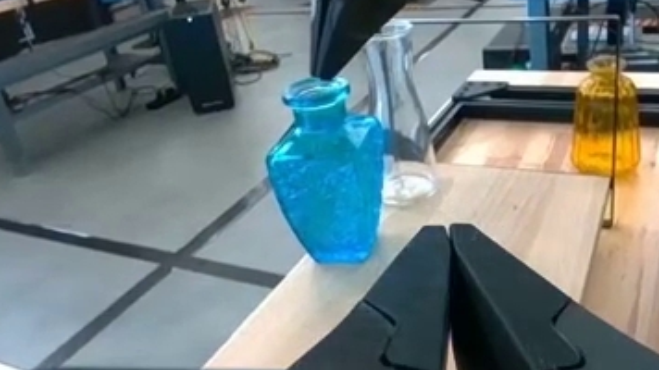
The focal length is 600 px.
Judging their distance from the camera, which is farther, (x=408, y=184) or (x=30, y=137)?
(x=30, y=137)

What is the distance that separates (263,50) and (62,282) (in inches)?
95.95

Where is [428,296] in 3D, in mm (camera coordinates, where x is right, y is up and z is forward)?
(13, -14, 75)

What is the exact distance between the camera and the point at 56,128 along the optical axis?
372.5cm

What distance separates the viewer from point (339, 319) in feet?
1.27

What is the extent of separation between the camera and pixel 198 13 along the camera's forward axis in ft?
11.10

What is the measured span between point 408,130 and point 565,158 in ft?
0.70

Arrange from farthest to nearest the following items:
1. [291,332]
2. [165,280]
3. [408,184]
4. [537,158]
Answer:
[165,280] → [537,158] → [408,184] → [291,332]

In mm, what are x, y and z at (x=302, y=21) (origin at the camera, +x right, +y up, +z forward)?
(-211, 1346, 4905)

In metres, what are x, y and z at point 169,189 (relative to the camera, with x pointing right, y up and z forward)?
(-0.695, -0.015, 2.742)

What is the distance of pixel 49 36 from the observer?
142.51 inches

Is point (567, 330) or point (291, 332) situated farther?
point (291, 332)

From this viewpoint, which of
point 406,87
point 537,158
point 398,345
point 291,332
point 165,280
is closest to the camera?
point 398,345

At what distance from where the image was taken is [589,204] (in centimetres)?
44.8

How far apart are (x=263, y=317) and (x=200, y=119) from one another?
10.395ft

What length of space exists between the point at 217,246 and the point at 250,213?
0.767 feet

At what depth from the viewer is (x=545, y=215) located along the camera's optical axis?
17.54 inches

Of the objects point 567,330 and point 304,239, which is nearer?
point 567,330

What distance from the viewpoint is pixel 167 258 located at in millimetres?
2230

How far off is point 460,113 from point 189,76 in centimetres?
298.4

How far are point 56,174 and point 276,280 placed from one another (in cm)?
167.8

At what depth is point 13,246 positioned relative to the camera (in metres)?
2.53

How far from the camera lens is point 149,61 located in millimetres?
3883
